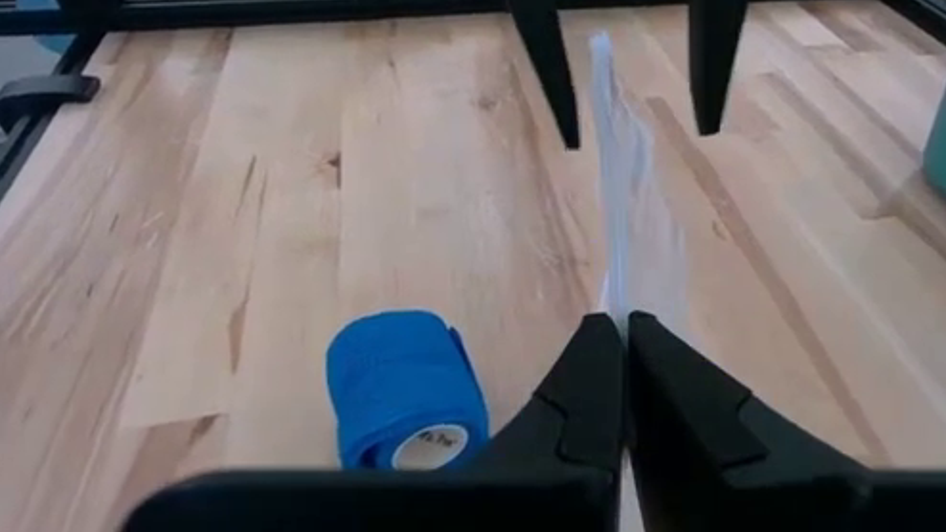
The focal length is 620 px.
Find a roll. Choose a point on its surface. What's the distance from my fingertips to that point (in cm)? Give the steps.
Where the fingertips would meet: pixel (625, 350), depth ≈ 10.9 cm
Roll: pixel (403, 381), depth ≈ 22.3 cm
Ahead = object depth - fingertip depth = 22.3 - 10.9 = 11.4 cm
Right of the fingertips ≈ -6.9 cm
Down from the fingertips ≈ 3.1 cm
Straight-line distance = √(ahead² + right² + down²) = √(11.4² + (-6.9)² + 3.1²) = 13.7 cm
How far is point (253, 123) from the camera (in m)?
0.423
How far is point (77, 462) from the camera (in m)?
0.244
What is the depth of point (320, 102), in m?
0.445
